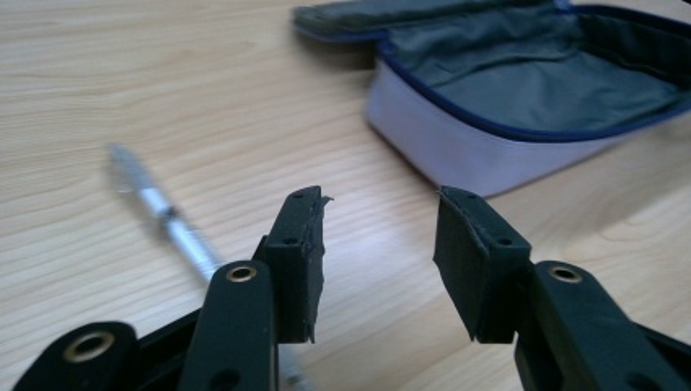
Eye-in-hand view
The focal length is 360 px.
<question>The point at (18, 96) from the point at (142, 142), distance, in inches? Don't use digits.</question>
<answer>Three inches.</answer>
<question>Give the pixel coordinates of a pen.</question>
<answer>(167, 220)</answer>
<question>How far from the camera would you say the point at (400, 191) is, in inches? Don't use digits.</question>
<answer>Seven inches.</answer>
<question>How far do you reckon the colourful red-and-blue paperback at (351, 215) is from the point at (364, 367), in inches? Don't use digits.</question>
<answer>Colourful red-and-blue paperback not visible.</answer>
